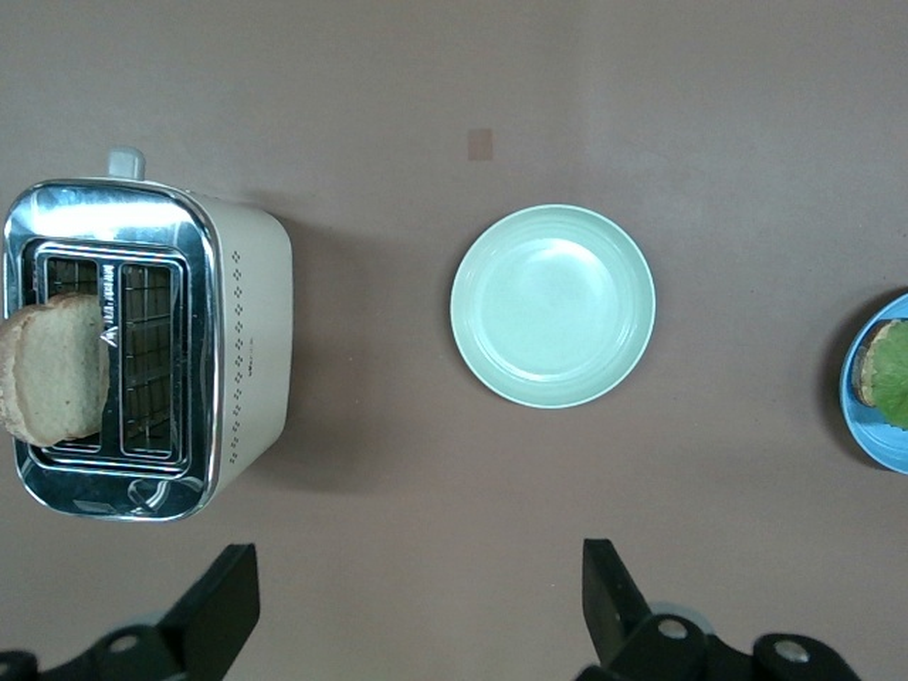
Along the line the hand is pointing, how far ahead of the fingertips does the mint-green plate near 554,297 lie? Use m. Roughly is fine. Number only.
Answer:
0.39
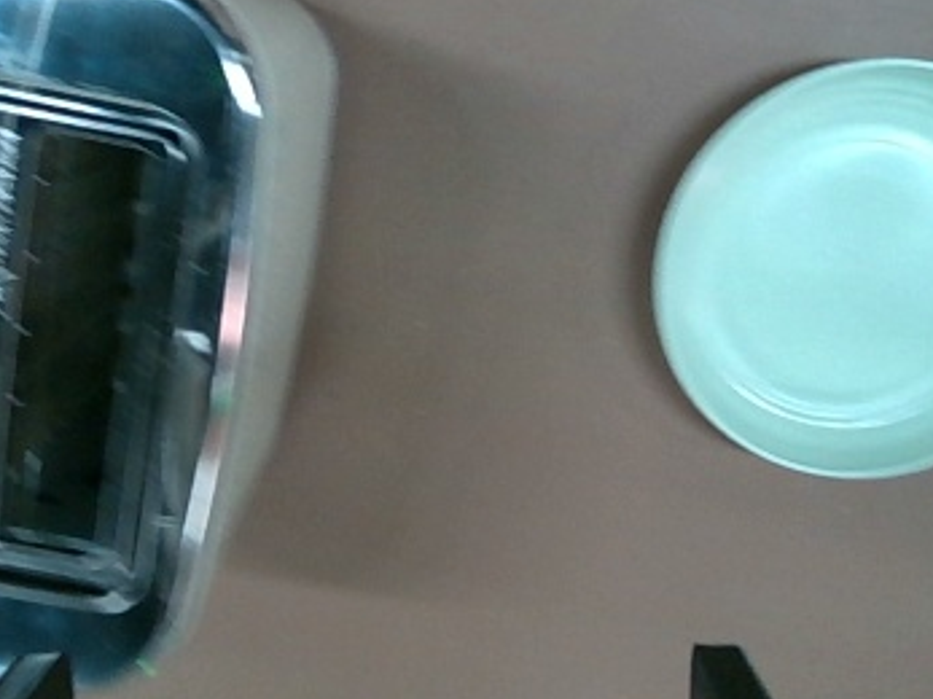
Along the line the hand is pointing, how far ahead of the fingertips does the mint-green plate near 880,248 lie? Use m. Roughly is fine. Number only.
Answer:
0.33
